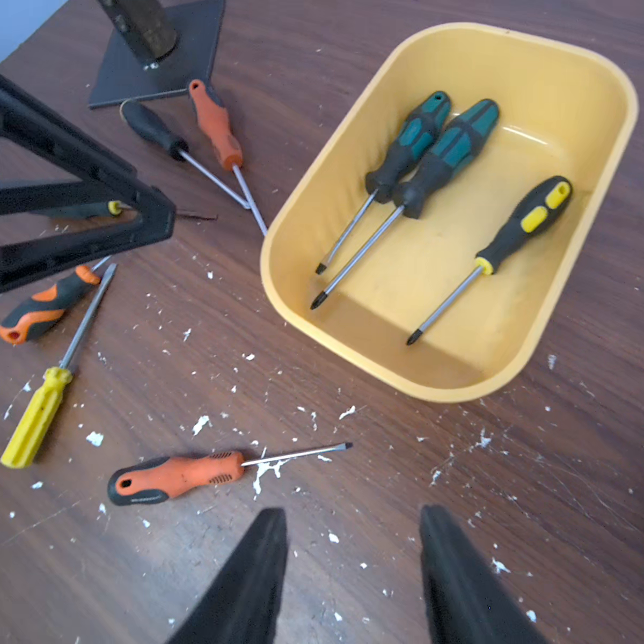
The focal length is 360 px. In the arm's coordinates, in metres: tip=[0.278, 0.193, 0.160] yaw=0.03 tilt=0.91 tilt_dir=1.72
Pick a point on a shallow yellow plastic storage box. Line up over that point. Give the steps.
Shallow yellow plastic storage box: at (562, 92)
Going straight down, the gripper lands at: (382, 517)
Gap right in the image ~ 0.139 m
Gap up in the image ~ 0.253 m
Image right, in the arm's axes = (cos(yaw), sin(yaw)) = (cos(0.03), sin(0.03)) = (1.000, 0.030)
Image up, in the arm's axes = (-sin(yaw), cos(yaw)) = (-0.030, 1.000)
Move = gap right * image right + gap up * image up = 0.139 * (1.000, 0.030) + 0.253 * (-0.030, 1.000) = (0.131, 0.257) m
Target = tip + move = (0.278, 0.193) + (0.131, 0.257) = (0.409, 0.450) m
Distance to move = sqrt(0.131**2 + 0.257**2) = 0.288 m
Lined up before the move (within 0.02 m)? 0.288 >= 0.02, so no
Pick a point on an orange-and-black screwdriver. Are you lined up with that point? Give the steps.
Orange-and-black screwdriver: at (39, 312)
Going straight down, the gripper lands at: (382, 517)
Gap right in the image ~ -0.279 m
Gap up in the image ~ 0.140 m
Image right, in the arm's axes = (cos(yaw), sin(yaw)) = (cos(0.03), sin(0.03)) = (1.000, 0.030)
Image up, in the arm's axes = (-sin(yaw), cos(yaw)) = (-0.030, 1.000)
Move = gap right * image right + gap up * image up = -0.279 * (1.000, 0.030) + 0.140 * (-0.030, 1.000) = (-0.283, 0.132) m
Target = tip + move = (0.278, 0.193) + (-0.283, 0.132) = (-0.005, 0.325) m
Distance to move = sqrt((-0.283)**2 + 0.132**2) = 0.312 m
Lined up (within 0.02 m)? 0.312 >= 0.02, so no
